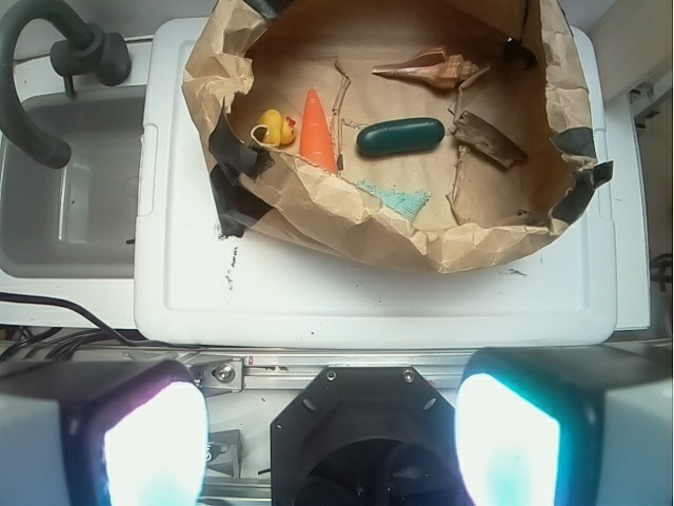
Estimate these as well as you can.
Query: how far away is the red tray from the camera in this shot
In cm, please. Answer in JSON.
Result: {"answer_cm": null}
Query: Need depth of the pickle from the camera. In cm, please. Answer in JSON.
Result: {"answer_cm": 28.2}
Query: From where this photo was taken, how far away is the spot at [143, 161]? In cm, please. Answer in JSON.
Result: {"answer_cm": 30.3}
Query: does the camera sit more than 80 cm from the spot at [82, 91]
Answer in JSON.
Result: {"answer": false}
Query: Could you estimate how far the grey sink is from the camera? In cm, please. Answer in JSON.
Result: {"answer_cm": 31.1}
